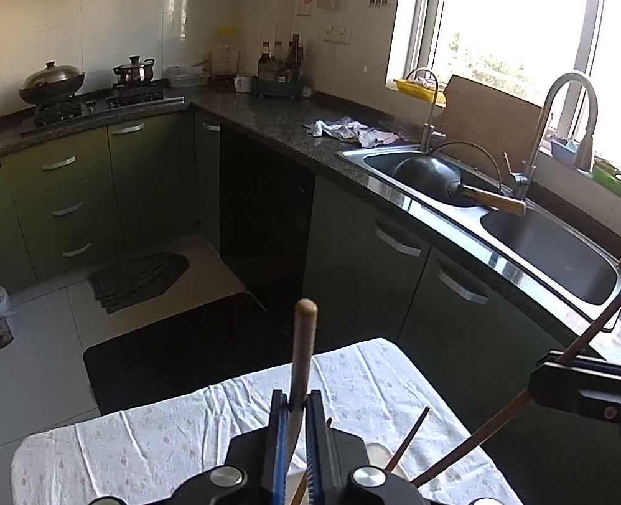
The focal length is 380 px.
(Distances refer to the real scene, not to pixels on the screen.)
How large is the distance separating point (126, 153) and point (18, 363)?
1015mm

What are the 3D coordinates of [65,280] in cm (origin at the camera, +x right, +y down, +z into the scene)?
(-120.6, 9.9, 161.0)

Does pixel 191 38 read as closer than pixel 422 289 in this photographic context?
No

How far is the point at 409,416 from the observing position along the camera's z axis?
467 millimetres

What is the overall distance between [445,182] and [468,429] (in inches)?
24.39

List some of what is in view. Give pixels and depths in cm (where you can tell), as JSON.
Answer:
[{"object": "sink", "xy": [541, 244], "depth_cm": 94.6}, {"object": "wooden chopstick", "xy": [302, 350]}]

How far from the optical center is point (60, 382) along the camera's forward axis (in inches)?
46.26

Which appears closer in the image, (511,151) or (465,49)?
(511,151)

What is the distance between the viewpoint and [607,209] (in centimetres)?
86.9

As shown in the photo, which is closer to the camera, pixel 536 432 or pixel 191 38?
pixel 536 432

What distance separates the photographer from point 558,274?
89.9 centimetres

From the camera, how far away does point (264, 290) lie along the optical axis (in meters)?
1.53

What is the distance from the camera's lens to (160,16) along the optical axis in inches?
67.52

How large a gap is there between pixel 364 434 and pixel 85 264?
168.0 centimetres

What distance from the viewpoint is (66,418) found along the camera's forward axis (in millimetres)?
1053

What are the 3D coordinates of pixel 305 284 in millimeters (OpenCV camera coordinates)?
(-17, 103, 1248)

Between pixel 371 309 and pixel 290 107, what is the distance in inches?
38.09

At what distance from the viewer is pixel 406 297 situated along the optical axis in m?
0.87
